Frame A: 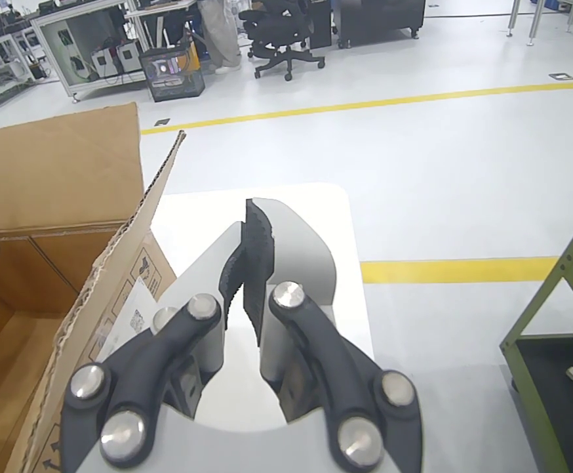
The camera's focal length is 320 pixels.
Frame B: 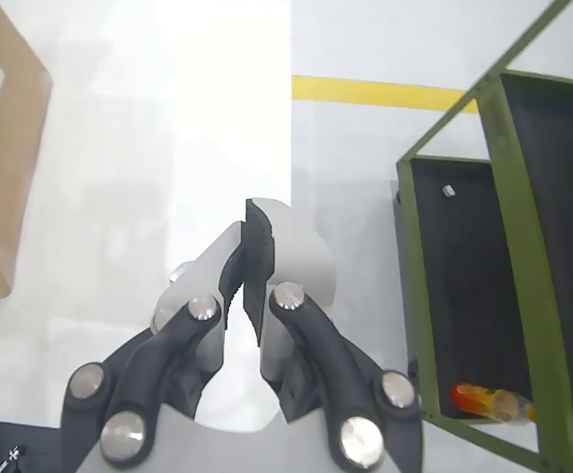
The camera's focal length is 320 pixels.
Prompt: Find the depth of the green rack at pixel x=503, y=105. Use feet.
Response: about 1.9 feet

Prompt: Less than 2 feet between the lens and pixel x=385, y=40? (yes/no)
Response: no

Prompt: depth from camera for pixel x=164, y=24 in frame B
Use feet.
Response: about 1.1 feet

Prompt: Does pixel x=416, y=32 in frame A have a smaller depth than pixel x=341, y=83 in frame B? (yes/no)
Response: no

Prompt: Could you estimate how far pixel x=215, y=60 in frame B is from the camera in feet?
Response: about 1.1 feet

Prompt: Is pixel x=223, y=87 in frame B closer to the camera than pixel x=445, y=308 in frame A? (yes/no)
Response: yes

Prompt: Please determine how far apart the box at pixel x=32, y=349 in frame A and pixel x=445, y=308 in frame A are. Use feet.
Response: about 3.5 feet

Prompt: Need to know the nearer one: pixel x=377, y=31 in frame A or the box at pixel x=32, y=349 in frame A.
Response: the box at pixel x=32, y=349 in frame A

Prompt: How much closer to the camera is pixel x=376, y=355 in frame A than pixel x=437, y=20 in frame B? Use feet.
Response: 1.0 feet

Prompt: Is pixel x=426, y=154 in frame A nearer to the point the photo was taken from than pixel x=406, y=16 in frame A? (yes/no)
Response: yes

